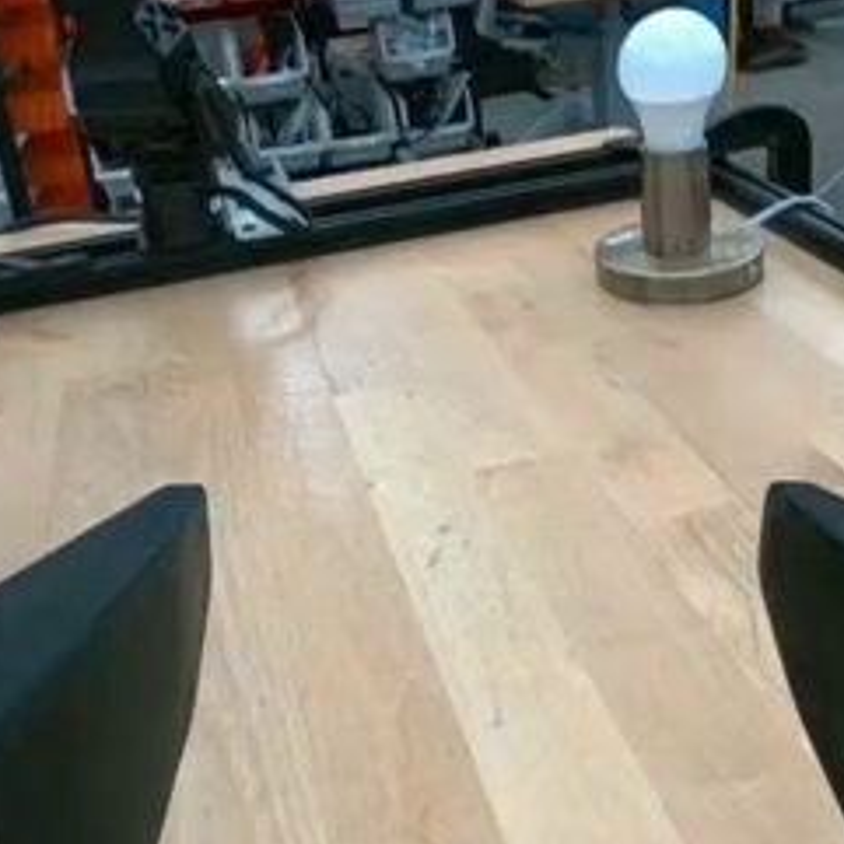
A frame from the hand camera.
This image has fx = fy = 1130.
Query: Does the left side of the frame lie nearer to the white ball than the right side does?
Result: No
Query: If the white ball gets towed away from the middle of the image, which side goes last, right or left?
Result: Left
